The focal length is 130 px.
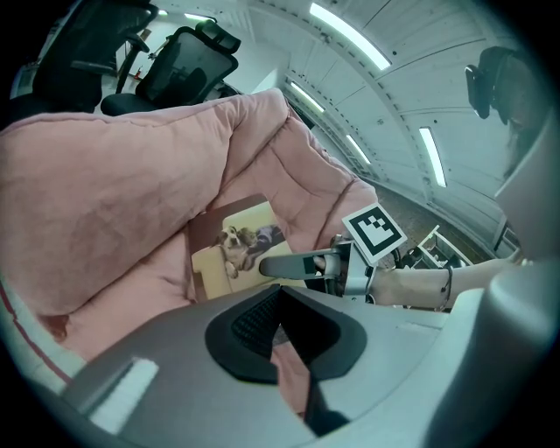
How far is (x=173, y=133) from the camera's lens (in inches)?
5.71

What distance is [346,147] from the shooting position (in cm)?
417.7

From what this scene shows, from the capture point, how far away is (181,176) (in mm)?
160

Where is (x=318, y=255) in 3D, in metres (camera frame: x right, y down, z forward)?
(0.049, 0.044, 0.160)

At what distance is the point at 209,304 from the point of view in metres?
0.070

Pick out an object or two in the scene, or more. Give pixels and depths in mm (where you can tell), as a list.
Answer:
- cover (235,248): 191 mm
- sloping side bolster (105,201)

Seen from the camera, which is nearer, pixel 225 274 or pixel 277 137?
pixel 225 274

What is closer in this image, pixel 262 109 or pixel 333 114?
pixel 262 109

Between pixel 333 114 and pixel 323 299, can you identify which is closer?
pixel 323 299

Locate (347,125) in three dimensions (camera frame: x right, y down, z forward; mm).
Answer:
(2153, -3021, 3346)

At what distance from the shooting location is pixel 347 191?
526 mm

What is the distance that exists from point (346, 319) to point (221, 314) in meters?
0.066

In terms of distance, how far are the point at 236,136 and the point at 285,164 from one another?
0.193 metres

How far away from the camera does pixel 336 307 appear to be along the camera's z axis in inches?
2.66

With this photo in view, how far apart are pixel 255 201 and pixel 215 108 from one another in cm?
24.0

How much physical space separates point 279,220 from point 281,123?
343 millimetres

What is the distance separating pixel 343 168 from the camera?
1.662ft

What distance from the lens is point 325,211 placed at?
1.634ft
